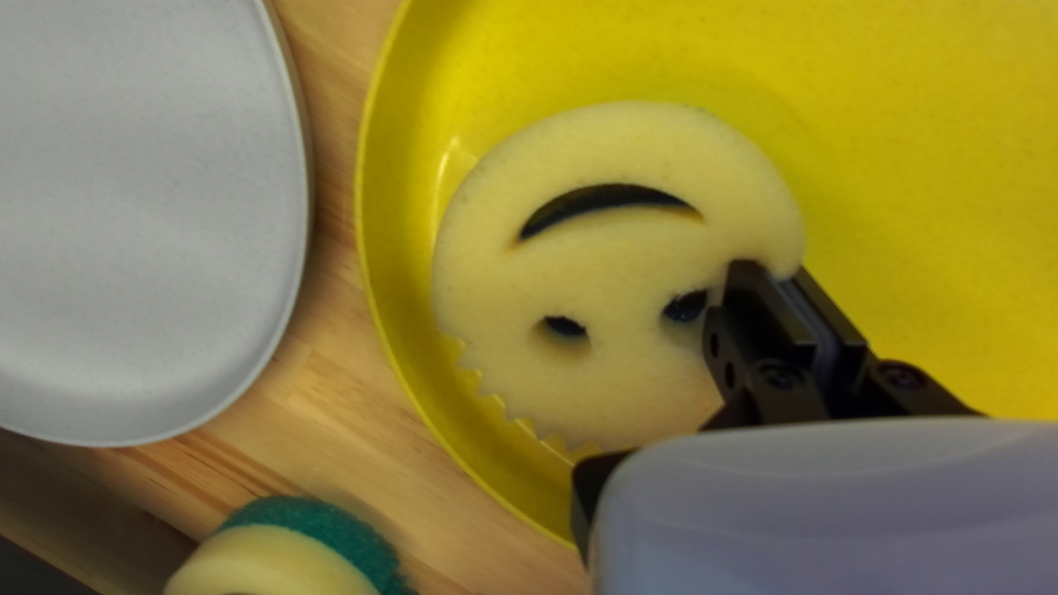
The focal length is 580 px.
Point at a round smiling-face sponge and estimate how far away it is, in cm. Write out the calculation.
Location: (617, 265)
Edge pixels: (518, 422), (695, 107)
Apparent size = sqrt((695 - 518)^2 + (422 - 107)^2) = 361 px
Physical size: about 10.2 cm
Distance from the camera = focal length * physical size / apparent size = 580 * 10.2 / 361 = 16.4 cm
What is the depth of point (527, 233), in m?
0.154
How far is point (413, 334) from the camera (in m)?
0.203
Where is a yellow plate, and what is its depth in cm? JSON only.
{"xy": [926, 143], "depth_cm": 16.2}
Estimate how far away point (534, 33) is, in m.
0.171
